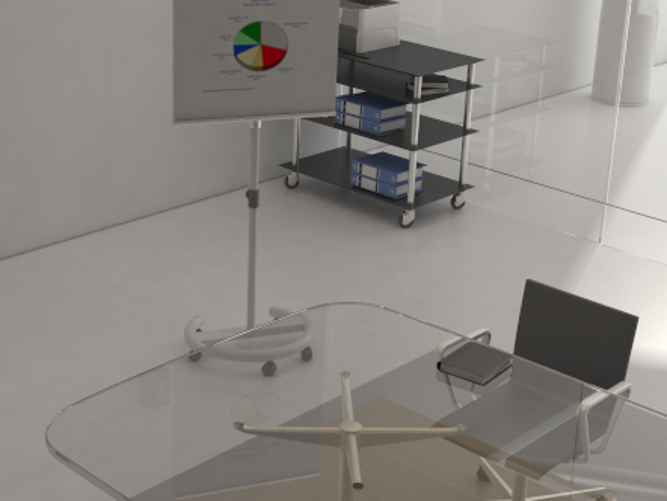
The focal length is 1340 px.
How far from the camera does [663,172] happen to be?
667cm

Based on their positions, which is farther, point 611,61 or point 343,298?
point 611,61

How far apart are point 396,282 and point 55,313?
1610 millimetres

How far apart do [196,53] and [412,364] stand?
1.71 metres

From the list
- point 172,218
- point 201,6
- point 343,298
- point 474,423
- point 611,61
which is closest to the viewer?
point 474,423

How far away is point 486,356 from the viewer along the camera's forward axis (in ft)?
13.1

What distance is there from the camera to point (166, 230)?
6.97m

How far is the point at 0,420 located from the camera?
506 cm

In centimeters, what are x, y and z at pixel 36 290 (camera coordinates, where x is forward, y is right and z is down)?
(619, -136, 18)

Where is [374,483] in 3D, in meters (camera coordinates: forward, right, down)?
(3.37, 0.10, 0.59)

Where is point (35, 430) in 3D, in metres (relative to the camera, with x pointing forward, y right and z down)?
(5.00, -1.10, 0.67)

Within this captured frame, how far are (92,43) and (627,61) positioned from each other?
2650 millimetres

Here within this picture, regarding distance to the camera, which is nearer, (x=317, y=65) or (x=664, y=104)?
(x=317, y=65)

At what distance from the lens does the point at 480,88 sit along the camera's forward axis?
7.31m

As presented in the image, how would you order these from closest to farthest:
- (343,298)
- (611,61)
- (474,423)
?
(474,423), (343,298), (611,61)

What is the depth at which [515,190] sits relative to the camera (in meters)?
7.33

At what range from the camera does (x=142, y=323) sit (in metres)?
5.90

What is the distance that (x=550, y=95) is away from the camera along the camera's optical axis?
702 centimetres

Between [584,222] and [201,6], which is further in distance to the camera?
[584,222]

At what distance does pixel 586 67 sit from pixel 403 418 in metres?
3.60

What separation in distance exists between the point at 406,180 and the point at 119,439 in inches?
154

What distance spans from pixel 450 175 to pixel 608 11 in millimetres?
1426

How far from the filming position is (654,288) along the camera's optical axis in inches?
256
